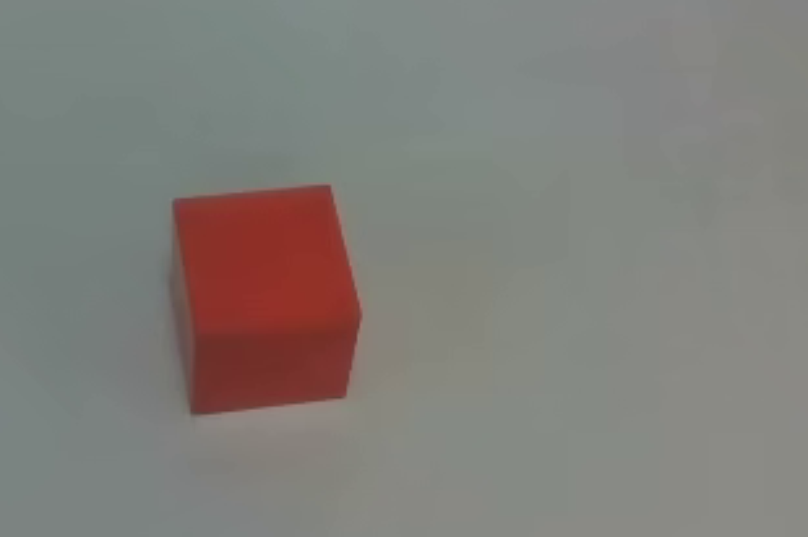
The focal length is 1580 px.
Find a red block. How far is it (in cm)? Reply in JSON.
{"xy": [264, 293], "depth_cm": 35.3}
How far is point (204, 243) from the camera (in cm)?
36.1
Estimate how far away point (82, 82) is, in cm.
45.1
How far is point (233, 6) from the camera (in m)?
0.47
